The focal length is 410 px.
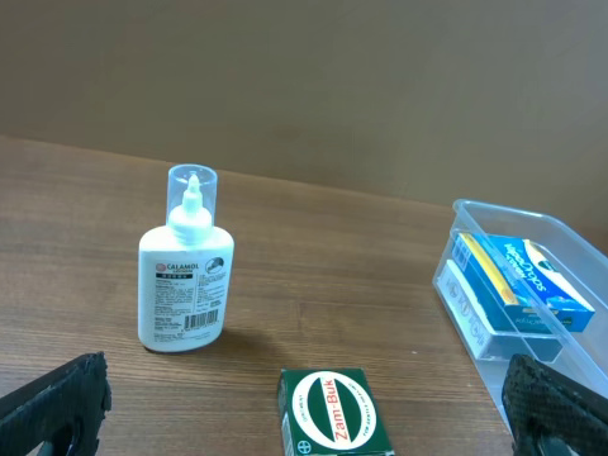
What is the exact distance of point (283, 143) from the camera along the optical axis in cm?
60.1

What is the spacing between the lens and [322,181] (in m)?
0.637

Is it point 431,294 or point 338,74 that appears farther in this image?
point 338,74

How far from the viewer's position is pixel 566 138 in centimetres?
63.3

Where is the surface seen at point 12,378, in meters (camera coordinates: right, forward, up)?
(-0.190, 0.267, -0.098)

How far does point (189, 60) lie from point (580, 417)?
56.3 cm

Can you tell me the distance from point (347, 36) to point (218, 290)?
39.7cm

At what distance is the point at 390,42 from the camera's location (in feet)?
1.776

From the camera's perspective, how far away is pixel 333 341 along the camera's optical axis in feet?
1.170

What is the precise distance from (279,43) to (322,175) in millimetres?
197

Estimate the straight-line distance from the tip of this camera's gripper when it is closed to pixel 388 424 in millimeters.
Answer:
234

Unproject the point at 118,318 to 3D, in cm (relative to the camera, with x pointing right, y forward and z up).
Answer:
(-14.8, 32.8, -7.2)

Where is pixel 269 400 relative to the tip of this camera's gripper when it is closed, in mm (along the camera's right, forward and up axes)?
(-25, 196, -89)

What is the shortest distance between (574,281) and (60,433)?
1.524 ft

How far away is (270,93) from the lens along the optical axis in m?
0.563

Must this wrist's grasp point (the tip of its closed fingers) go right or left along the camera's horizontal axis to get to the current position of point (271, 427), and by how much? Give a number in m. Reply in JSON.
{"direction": "left", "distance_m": 0.022}

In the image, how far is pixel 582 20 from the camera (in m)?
0.545

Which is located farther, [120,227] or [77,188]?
[77,188]

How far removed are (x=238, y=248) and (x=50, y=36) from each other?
0.360m

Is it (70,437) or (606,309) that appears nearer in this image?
(70,437)

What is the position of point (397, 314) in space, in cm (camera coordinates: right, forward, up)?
(9.2, 40.6, -8.6)

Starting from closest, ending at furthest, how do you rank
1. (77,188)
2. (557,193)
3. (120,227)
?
(120,227) < (77,188) < (557,193)

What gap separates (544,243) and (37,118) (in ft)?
2.152

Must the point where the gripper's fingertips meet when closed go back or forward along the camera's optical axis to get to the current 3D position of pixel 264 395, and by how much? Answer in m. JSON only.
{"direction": "forward", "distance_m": 0.199}

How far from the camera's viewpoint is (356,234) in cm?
52.8

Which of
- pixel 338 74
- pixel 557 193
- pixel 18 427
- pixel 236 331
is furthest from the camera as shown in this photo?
pixel 557 193

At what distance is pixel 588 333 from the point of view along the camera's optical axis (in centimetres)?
39.2
